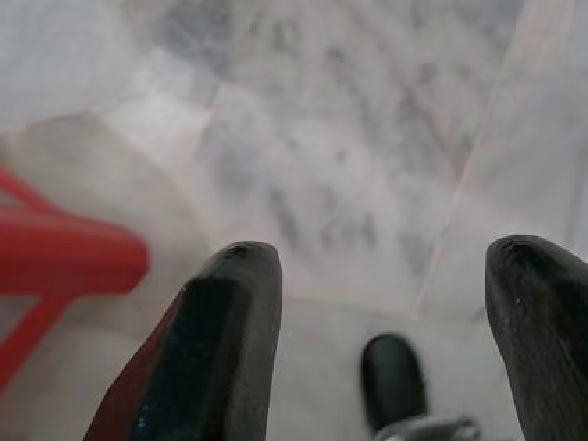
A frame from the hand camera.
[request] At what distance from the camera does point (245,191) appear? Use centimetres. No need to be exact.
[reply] Around 70 centimetres
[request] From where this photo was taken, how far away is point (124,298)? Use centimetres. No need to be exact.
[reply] Around 71 centimetres
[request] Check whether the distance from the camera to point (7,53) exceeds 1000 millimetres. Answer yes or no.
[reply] No
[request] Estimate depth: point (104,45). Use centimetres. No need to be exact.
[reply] Around 77 centimetres
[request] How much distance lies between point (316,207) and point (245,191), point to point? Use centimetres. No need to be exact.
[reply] Around 9 centimetres
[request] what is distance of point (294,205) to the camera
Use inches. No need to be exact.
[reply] Around 27 inches
